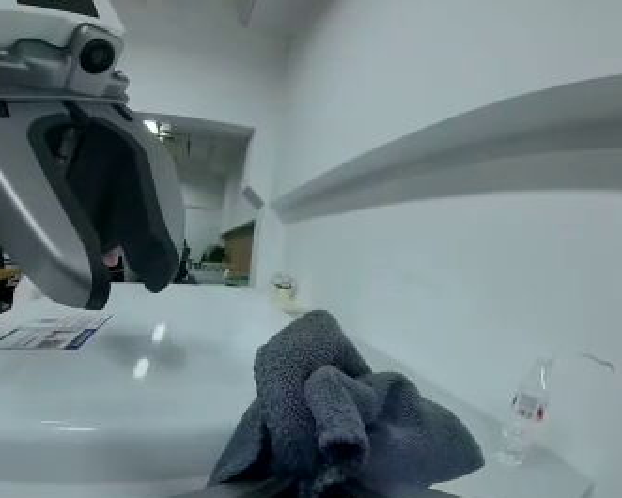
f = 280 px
- For this image, determine the depth of the cloth seen at x=341, y=404. (in centimeters)
- 8.7 centimeters
- What distance separates the point at x=391, y=316 from the camera (centimeters)?
- 102.2 centimeters
- What's the depth of the point at x=448, y=140 in this frame (centimeters)?
- 80.6 centimeters
- Find the depth of the point at x=286, y=459. (in centimeters)
- 7.9 centimeters
- distance from the cloth seen at x=341, y=404 to the point at x=391, y=316 (centimeters)?
- 99.8 centimeters
